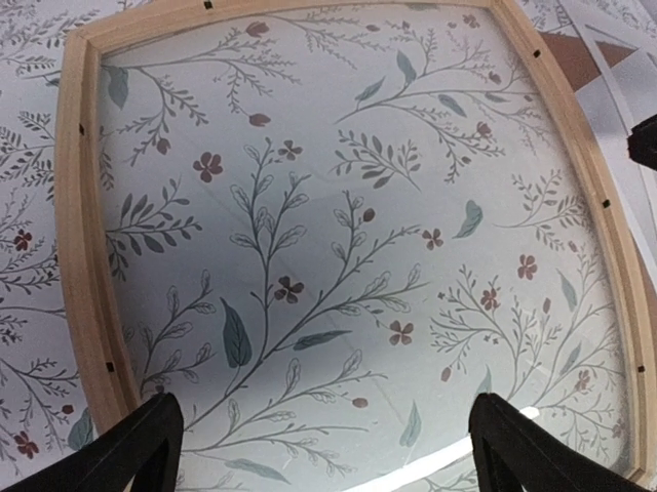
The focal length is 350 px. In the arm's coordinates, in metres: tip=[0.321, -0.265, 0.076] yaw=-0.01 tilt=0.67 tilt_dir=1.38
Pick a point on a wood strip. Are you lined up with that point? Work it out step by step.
Wood strip: pixel (578, 137)
Going straight down, the gripper lands at: (305, 376)
Offset right in the picture ≈ 0.187 m
Offset up in the picture ≈ 0.143 m
Picture right, in the arm's axes = (cos(yaw), sin(yaw)) = (cos(-0.01), sin(-0.01)) = (1.000, -0.010)
Picture up, in the arm's axes = (-sin(yaw), cos(yaw)) = (0.010, 1.000)
Move = offset right × picture right + offset up × picture up = 0.187 × (1.000, -0.010) + 0.143 × (0.010, 1.000) = (0.188, 0.141) m
Target = tip + move = (0.321, -0.265) + (0.188, 0.141) = (0.509, -0.124) m
Distance to move = √(0.188² + 0.141²) = 0.235 m
Lined up (within 0.02 m)? 0.235 ≥ 0.02, so no
